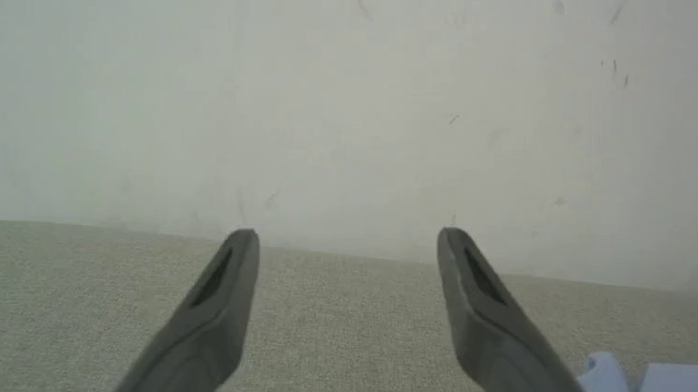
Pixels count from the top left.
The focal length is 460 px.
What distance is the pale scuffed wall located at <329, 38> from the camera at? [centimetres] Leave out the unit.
48.8
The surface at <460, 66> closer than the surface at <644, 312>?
no
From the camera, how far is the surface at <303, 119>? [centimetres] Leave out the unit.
52.6
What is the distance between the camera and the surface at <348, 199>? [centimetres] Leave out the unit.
56.8
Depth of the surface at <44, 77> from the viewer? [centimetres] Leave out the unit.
51.5
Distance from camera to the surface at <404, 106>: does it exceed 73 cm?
no
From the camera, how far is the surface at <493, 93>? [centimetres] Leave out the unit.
50.6
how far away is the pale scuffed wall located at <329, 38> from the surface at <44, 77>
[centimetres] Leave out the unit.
32.3
